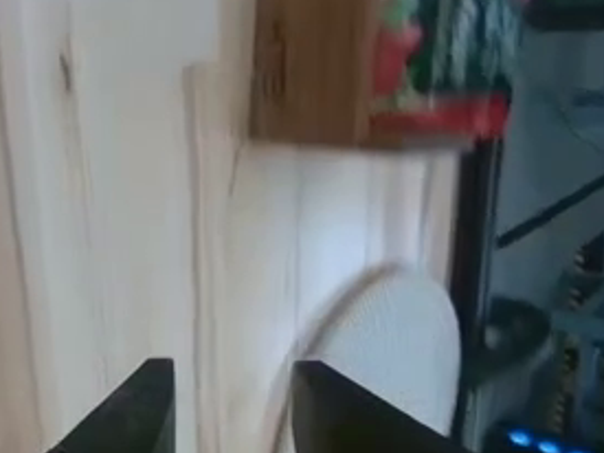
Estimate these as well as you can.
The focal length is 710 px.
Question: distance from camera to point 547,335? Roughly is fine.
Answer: The camera is 538 millimeters from point 547,335.

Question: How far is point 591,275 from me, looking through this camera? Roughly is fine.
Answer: The depth is 3969 millimeters.

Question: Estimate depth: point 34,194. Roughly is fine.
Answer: 210 millimeters or so.

